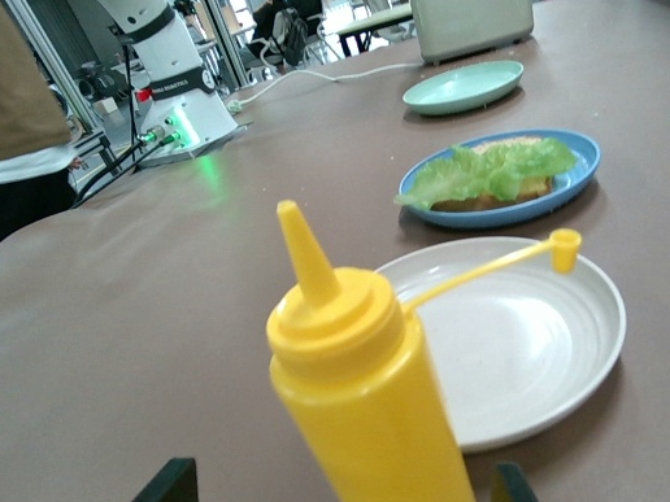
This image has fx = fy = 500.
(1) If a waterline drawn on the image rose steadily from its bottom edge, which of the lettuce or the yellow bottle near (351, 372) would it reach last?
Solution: the lettuce
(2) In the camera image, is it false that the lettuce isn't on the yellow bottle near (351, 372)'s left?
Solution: no
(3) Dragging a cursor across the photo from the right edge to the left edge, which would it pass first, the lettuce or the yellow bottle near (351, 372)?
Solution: the lettuce
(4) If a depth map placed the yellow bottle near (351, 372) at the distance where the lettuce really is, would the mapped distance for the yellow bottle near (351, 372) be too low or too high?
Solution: too high
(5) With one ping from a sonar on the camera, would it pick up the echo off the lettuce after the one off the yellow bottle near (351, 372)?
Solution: yes
